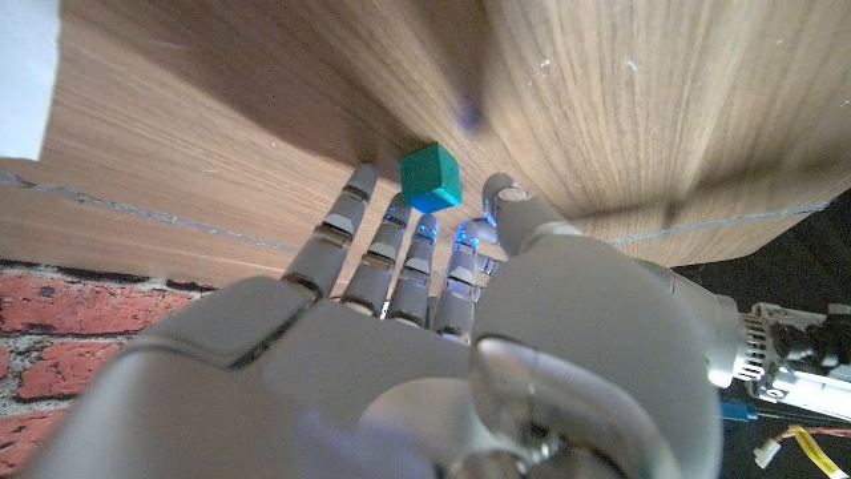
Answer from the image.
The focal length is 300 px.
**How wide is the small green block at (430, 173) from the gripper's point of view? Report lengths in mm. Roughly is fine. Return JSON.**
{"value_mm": 34}

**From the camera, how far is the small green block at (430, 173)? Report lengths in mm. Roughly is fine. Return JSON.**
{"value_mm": 160}

